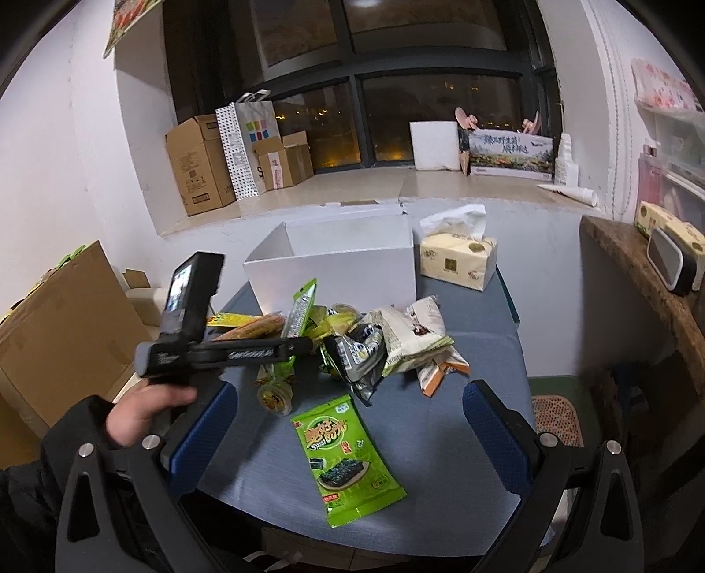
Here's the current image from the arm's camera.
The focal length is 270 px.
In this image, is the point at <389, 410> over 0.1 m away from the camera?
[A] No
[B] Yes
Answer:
B
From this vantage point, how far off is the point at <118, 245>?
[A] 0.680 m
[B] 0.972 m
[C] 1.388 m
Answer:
B
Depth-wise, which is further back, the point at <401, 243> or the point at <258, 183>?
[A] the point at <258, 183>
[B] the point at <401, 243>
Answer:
A
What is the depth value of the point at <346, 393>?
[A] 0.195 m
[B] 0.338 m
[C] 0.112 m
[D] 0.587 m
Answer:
B
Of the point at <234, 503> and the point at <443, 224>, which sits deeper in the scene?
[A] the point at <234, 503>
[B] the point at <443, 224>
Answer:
B
